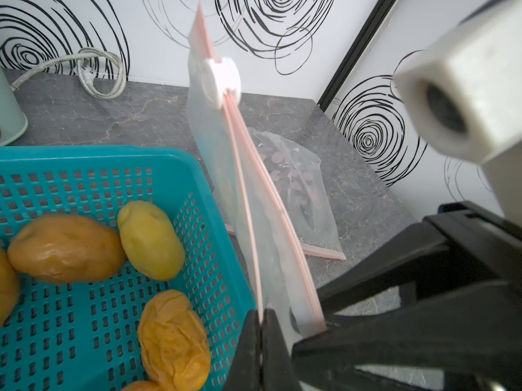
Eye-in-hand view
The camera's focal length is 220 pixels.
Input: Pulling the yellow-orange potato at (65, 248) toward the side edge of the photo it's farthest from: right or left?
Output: right
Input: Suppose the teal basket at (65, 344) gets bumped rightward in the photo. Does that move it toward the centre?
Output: yes
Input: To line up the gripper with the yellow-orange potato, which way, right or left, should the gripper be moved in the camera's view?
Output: left
